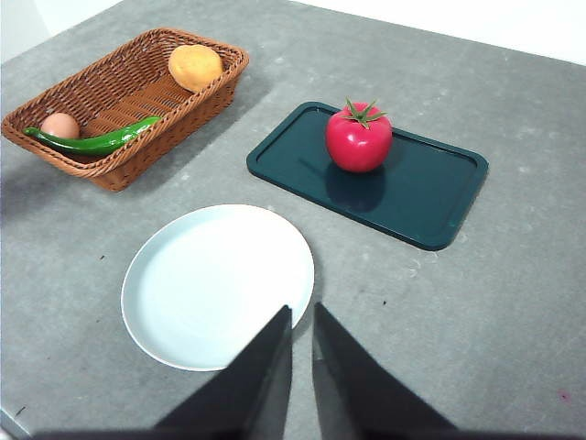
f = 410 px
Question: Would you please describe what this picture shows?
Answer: A grey tabletop holds an empty pale plate, a dark tray with a red tomato on it, and a wicker basket containing a green pepper, a brown egg and a yellowish-orange rounded item, with dark gripper fingers at the bottom edge.

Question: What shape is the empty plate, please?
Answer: Round

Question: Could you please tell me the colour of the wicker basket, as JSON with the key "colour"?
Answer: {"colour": "brown"}

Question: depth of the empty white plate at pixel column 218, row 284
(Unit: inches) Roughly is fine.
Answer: 16

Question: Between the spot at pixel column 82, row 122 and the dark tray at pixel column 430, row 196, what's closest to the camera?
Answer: dark tray at pixel column 430, row 196

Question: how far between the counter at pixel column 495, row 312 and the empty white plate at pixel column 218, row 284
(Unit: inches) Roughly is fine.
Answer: 10

